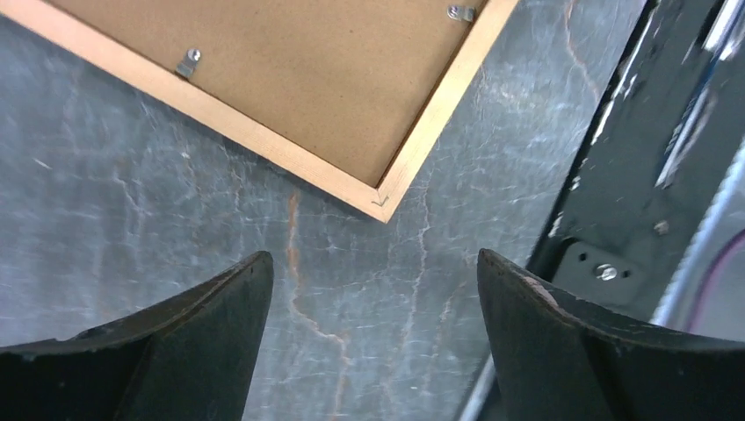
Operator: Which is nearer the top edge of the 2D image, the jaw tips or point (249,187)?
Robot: point (249,187)
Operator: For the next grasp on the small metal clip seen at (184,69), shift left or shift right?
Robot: left
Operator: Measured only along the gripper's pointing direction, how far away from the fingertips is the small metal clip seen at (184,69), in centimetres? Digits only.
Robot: 9.9
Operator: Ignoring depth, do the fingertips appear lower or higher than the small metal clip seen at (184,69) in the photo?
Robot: lower
